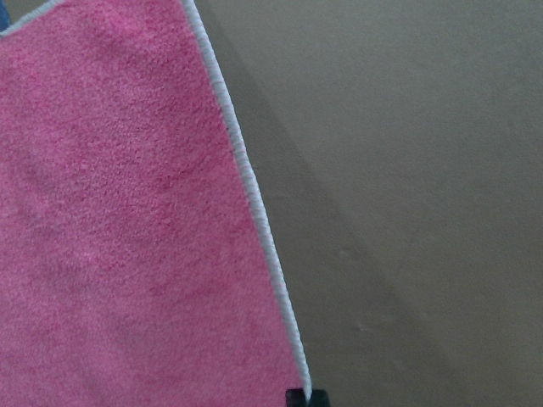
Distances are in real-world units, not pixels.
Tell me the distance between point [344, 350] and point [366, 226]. ~6.1 centimetres.
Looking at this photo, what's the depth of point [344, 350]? ~18.8 centimetres.
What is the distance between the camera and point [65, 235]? ~21.8 centimetres.
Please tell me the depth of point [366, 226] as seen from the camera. ~18.6 centimetres.
